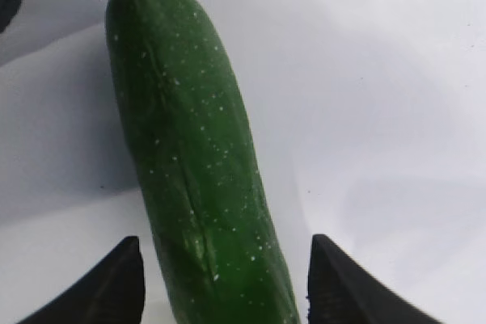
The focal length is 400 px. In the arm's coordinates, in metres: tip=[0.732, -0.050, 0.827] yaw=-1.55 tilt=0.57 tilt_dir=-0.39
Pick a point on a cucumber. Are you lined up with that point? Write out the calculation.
Cucumber: pixel (200, 201)
Where the gripper would land: (225, 262)
Gap right in the image ≈ -0.010 m
Gap up in the image ≈ 0.018 m
Image right, in the arm's axes = (cos(yaw), sin(yaw)) = (cos(-1.55), sin(-1.55)) = (0.021, -1.000)
Image up, in the arm's axes = (-sin(yaw), cos(yaw)) = (1.000, 0.021)
Move = gap right · image right + gap up · image up = -0.010 · (0.021, -1.000) + 0.018 · (1.000, 0.021) = (0.018, 0.010) m
New position = tip + move = (0.732, -0.050) + (0.018, 0.010) = (0.750, -0.040) m
Distance to move = √(0.018² + 0.010²) = 0.021 m
Lined up (within 0.02 m)? 0.021 ≥ 0.02, so no
